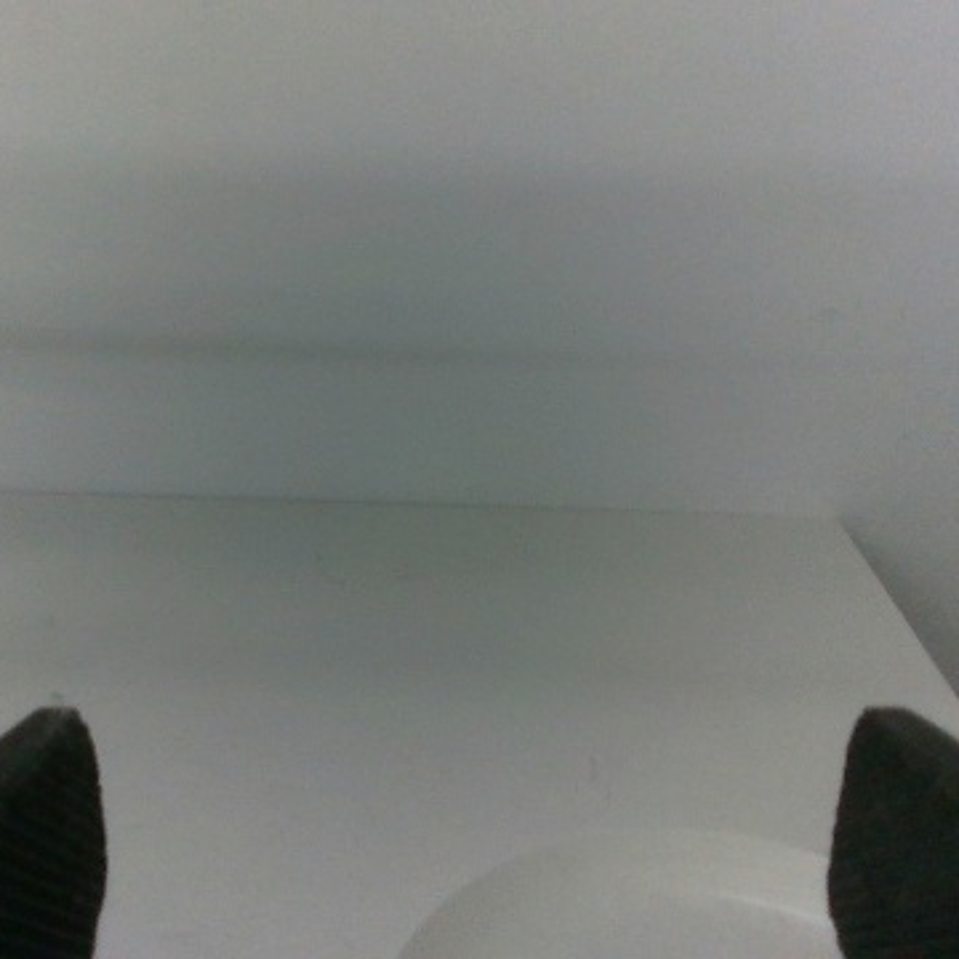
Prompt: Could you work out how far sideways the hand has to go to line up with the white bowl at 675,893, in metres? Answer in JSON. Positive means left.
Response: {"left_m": -0.075}

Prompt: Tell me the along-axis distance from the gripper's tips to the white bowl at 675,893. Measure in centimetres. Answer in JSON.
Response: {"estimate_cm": 20.7}

